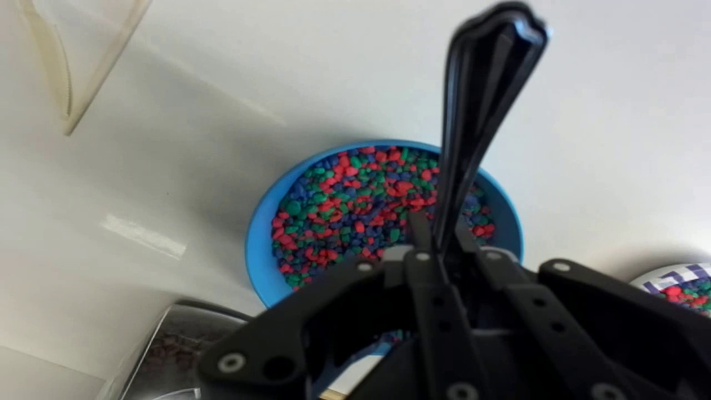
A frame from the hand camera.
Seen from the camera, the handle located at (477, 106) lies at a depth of 111 mm.
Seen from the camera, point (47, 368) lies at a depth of 418 mm.
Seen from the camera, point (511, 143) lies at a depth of 282 mm.
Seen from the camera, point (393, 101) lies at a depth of 267 mm.
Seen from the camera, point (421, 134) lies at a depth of 279 mm.
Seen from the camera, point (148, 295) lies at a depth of 368 mm.
